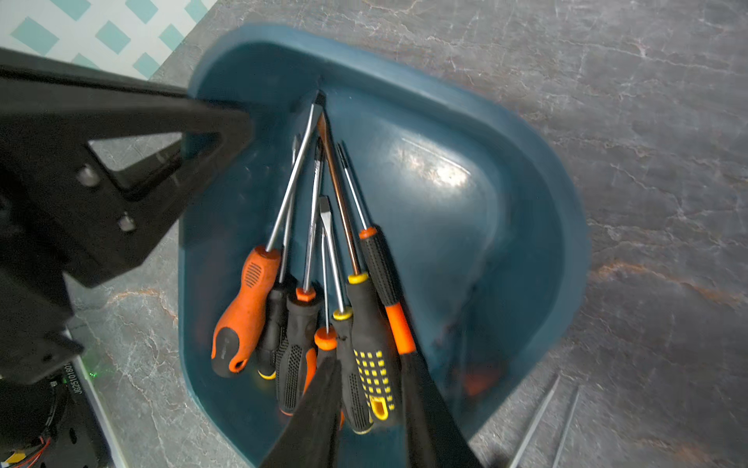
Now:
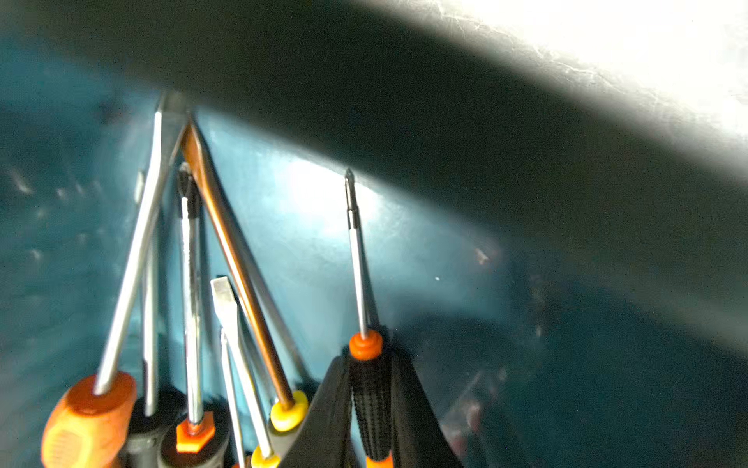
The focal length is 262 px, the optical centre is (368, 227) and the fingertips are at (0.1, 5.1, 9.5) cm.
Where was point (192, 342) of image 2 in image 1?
[311, 239]
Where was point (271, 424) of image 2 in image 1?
[347, 281]
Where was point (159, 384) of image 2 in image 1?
[286, 271]
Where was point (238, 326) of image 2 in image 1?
[330, 225]
